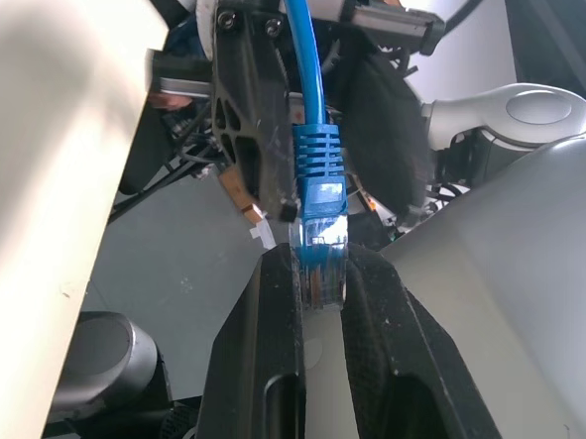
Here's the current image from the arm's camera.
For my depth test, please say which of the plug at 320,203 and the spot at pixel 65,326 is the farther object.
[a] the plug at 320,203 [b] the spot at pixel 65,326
[b] the spot at pixel 65,326
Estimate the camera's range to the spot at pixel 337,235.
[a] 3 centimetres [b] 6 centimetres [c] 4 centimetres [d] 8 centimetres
[d] 8 centimetres
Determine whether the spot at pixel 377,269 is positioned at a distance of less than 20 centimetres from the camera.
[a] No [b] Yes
[b] Yes
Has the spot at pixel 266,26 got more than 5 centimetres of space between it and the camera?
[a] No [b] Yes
[b] Yes
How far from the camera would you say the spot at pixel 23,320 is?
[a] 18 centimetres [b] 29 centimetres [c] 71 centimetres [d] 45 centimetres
[a] 18 centimetres
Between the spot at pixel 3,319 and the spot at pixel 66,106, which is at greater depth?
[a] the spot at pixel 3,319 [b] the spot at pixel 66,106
[b] the spot at pixel 66,106
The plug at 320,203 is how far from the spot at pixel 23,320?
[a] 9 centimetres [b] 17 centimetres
[b] 17 centimetres
